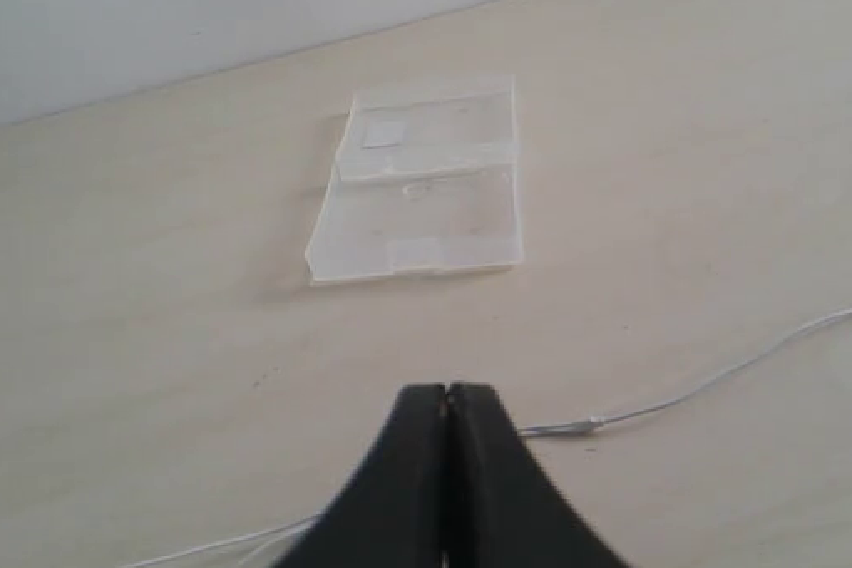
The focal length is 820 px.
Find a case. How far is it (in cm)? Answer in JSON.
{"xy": [419, 180], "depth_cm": 48.7}
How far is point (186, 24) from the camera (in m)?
0.63
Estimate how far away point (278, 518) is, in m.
0.31
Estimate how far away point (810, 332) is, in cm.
34.3
